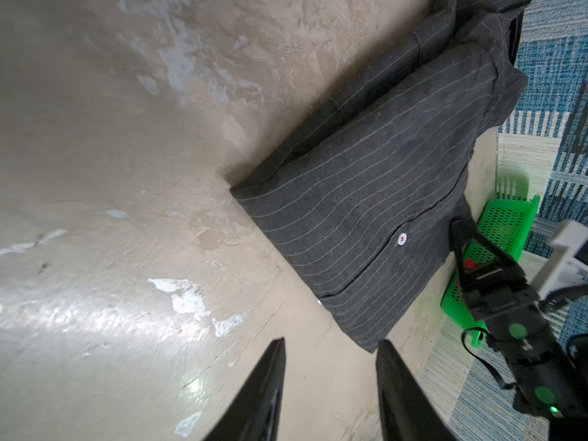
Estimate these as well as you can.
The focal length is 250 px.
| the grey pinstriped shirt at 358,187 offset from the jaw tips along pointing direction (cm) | 9.8 |
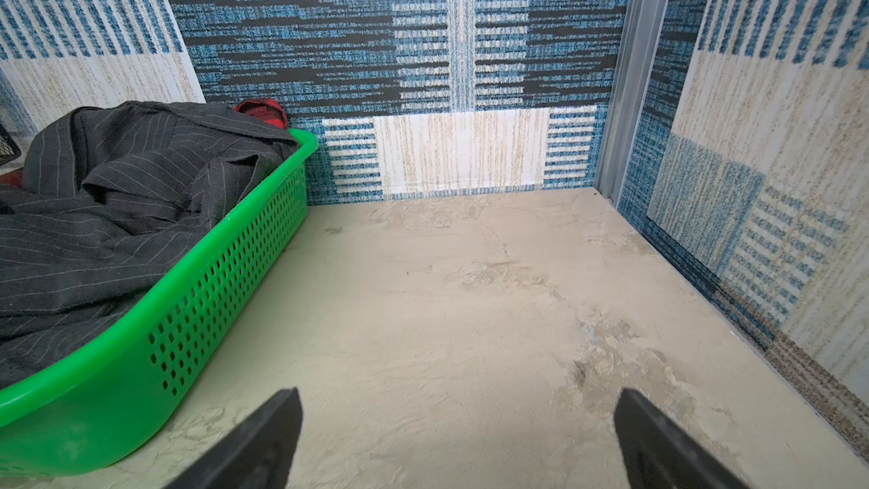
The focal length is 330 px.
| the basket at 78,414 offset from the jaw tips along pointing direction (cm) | 5.0 |
